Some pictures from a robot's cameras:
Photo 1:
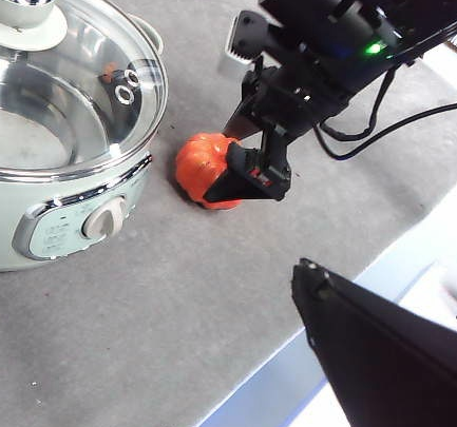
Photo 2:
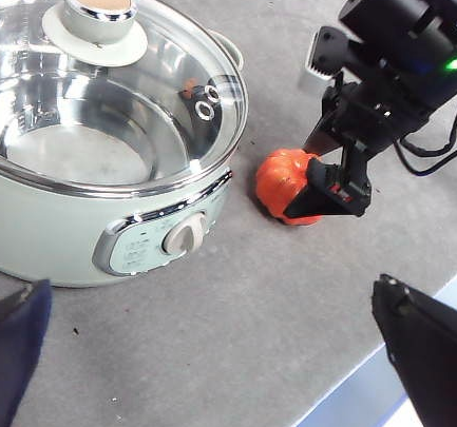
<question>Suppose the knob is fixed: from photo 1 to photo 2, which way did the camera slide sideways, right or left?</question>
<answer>left</answer>
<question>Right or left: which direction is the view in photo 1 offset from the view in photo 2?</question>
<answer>right</answer>
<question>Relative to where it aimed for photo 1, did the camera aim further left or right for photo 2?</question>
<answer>left</answer>
